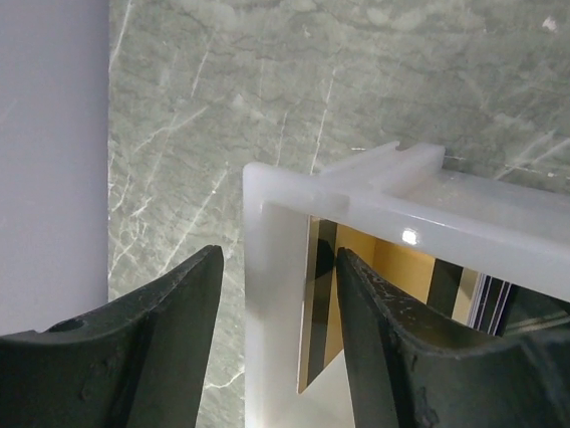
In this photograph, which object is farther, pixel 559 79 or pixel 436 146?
pixel 436 146

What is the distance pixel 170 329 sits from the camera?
3.45 inches

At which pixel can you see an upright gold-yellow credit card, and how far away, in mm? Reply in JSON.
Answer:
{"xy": [321, 305], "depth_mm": 155}

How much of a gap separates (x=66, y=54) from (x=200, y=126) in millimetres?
128

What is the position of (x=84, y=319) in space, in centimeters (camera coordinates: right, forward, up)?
(-4.1, 8.0, -2.1)

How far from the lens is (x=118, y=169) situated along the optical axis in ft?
1.07

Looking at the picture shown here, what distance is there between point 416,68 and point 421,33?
13 millimetres

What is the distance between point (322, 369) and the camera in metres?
0.17

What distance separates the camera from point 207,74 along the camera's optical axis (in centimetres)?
23.2

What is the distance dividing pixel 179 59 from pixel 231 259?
13.2 cm

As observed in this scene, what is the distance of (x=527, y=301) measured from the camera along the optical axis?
0.442 ft

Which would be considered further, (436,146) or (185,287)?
(436,146)

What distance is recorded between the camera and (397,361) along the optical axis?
2.47 inches

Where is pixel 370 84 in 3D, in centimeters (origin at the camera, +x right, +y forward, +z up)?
(3.8, 17.1, 5.7)

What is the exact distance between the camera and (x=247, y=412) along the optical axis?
161mm

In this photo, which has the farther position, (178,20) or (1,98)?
(1,98)

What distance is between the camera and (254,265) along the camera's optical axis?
130 mm

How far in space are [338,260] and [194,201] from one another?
156 mm
